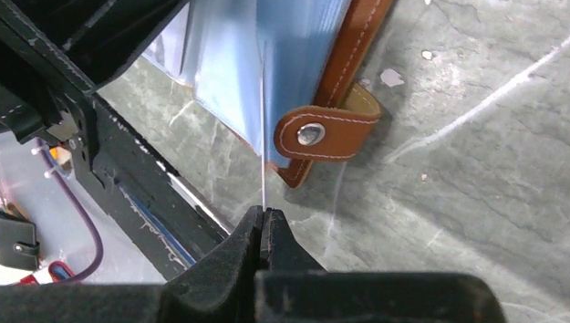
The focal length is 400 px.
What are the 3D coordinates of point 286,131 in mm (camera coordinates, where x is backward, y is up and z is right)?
(-142, 11, 1)

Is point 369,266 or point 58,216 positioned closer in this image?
point 369,266

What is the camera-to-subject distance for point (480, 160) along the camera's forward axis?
131 mm

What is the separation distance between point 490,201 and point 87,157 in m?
0.33

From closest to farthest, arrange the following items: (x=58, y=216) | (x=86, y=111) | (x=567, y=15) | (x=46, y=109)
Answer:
(x=567, y=15)
(x=46, y=109)
(x=86, y=111)
(x=58, y=216)

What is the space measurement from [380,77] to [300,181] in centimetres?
6.1

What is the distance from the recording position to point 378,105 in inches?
5.76

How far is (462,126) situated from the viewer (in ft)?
0.43

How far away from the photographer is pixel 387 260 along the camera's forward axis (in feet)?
0.57

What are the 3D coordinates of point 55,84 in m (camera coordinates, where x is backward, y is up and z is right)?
(-0.134, 0.026, -0.078)

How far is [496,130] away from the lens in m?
0.12

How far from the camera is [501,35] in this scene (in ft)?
0.38

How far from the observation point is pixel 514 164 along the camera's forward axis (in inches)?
4.89

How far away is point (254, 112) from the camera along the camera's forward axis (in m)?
0.18

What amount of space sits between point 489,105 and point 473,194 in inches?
1.26

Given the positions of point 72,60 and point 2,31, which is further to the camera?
point 72,60

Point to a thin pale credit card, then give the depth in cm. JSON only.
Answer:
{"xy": [264, 124], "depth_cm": 17.5}

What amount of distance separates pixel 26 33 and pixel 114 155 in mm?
228
